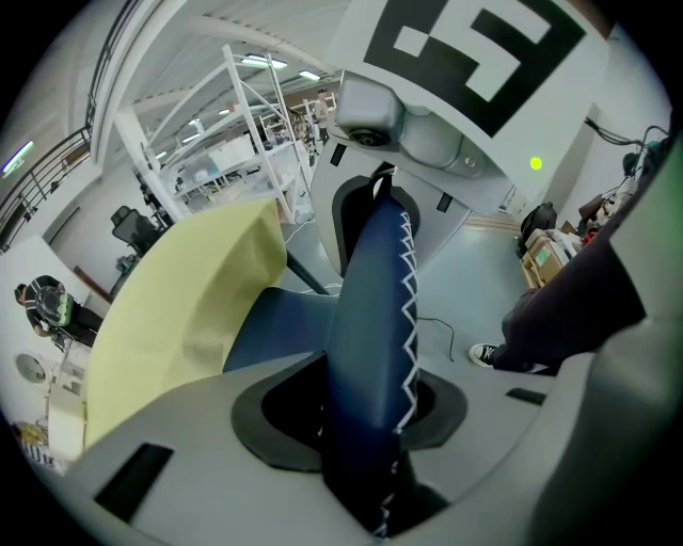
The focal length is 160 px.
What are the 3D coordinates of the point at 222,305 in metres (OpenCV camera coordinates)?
(-0.215, 0.064, 0.239)

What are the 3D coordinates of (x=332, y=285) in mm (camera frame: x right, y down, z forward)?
(-86, 111, 1098)

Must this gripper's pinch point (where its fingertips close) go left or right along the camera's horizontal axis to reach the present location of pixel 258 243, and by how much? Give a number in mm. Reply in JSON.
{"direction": "left", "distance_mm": 197}

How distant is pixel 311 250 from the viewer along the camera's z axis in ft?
4.469

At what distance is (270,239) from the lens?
36.1 cm

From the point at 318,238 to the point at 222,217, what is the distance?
106.9 cm

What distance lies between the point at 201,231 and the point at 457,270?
4.552 feet

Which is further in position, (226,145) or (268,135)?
(268,135)

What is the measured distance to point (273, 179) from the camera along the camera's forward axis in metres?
1.305

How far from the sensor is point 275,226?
37.7cm

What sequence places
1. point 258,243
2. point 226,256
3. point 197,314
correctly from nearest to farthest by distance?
point 197,314 → point 226,256 → point 258,243

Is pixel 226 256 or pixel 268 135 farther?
pixel 268 135

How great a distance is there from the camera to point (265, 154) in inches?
44.12

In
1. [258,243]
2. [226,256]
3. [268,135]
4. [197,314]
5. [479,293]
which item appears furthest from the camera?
[268,135]

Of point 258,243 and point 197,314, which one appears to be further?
point 258,243

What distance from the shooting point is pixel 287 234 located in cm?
157.5

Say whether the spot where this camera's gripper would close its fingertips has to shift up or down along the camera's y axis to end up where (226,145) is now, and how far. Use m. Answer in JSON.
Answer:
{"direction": "up", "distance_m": 1.123}

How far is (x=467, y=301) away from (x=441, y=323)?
25.7 centimetres

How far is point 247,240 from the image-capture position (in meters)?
0.295

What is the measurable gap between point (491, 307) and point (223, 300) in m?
1.305

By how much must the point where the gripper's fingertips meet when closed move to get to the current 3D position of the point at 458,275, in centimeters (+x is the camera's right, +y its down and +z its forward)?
(78.9, -0.7, 88.9)

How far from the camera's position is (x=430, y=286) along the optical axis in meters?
0.987

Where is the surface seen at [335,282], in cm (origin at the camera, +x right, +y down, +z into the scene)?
(-6.5, 9.0, 110.9)

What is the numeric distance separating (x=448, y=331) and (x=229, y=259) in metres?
1.048

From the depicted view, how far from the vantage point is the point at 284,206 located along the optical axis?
152.4cm

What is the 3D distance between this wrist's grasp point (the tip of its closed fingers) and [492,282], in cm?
131.4

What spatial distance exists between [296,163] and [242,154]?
0.696 m
